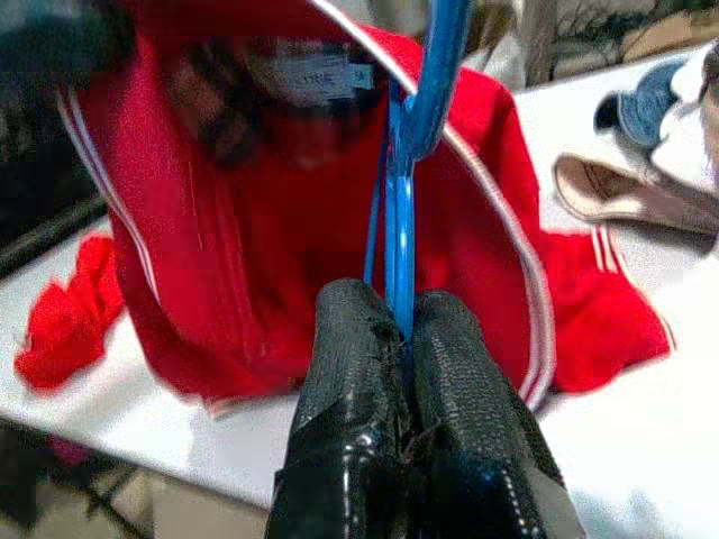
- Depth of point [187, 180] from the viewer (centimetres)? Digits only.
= 19.1
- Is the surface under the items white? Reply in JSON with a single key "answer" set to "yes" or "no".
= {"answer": "yes"}
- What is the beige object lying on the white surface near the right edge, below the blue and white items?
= a shoe
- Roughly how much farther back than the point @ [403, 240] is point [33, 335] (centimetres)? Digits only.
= 34.4
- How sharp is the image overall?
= blurry and grainy
